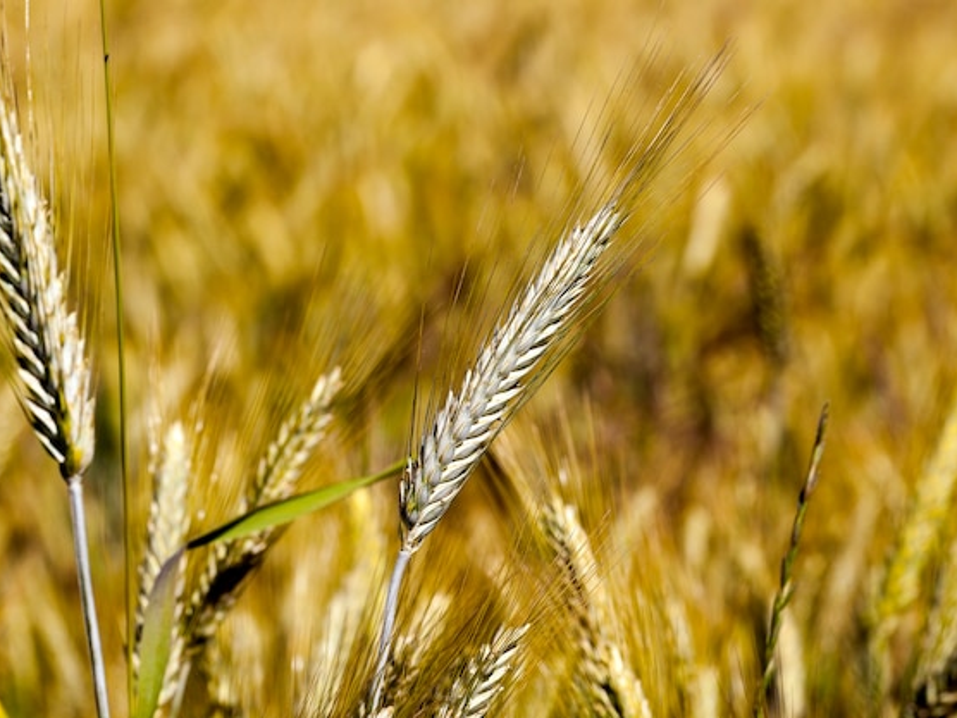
camera to the narrow leaf distance pls
Give it in millimeters.
about 469 mm
Estimate depth: the thin green stem located at (x=388, y=627). Give it in millimeters.
about 408 mm
Guess how far the spot at pixel (x=331, y=341) is from the lens. Give it in millimeters.
about 550 mm
checking depth order, the spot at pixel (x=14, y=262) or the spot at pixel (x=553, y=484) nearer the camera?
the spot at pixel (x=14, y=262)
how far away is the spot at pixel (x=37, y=233) from the camera in this shot
Give it in millimeters.
about 424 mm
Using depth, how far is the thin green stem located at (x=388, y=627) from the narrow leaf located at (x=291, y=508), in millimeters?
about 72 mm
Length of the straight line joining the spot at pixel (x=37, y=233) and the spot at pixel (x=14, y=262), in millimeters?
about 9 mm
